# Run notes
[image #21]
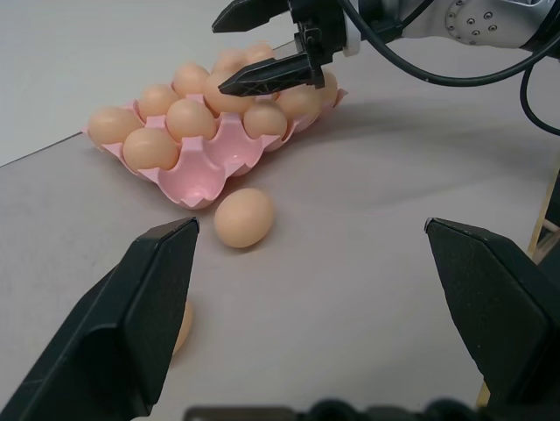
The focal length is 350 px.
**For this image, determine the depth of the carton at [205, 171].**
27.3 cm

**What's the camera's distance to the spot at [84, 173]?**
28.6 cm

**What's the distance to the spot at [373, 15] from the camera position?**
26.4 cm

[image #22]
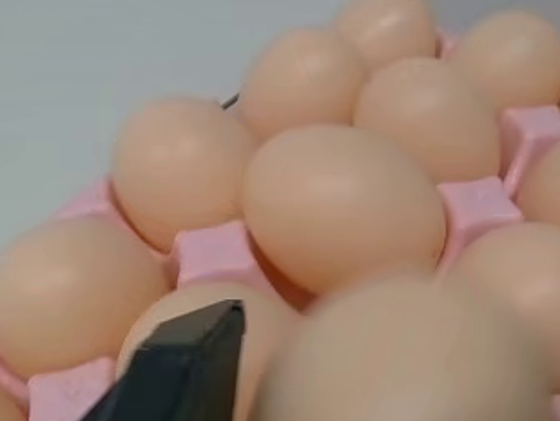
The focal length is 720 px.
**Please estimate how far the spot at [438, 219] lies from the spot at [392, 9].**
10.5 cm

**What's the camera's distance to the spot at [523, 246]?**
13.8 cm

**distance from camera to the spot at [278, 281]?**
16.2 cm

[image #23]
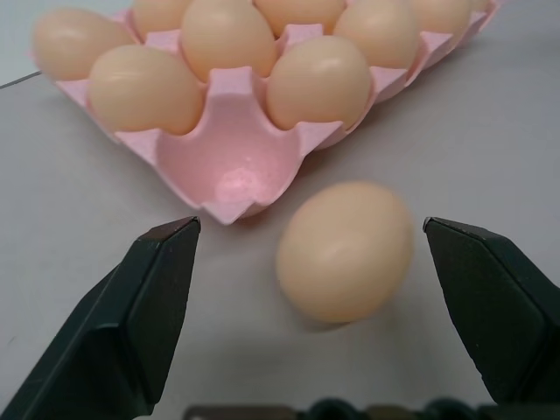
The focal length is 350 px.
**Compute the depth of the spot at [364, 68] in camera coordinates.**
13.1 cm

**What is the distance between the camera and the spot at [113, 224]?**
13.2 cm

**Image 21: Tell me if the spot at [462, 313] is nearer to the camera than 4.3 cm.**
No

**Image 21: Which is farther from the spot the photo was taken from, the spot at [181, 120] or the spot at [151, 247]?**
The spot at [181, 120]

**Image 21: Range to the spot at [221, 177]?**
26.6 cm

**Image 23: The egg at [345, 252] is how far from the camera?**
9.1 cm

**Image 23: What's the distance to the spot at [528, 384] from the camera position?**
6.3 cm

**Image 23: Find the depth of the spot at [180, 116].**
13.0 cm

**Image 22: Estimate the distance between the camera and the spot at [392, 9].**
24.2 cm

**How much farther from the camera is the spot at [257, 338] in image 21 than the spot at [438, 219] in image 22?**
4.1 cm

